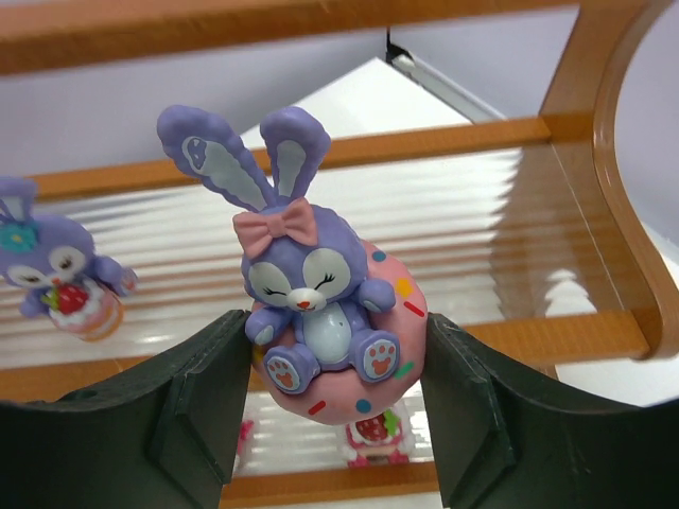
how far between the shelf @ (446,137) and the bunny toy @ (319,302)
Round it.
About 0.17 m.
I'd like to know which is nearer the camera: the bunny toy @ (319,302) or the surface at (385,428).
The closer one is the bunny toy @ (319,302).
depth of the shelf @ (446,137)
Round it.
I'd say 0.25 m.
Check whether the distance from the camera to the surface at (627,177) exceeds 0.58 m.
nope
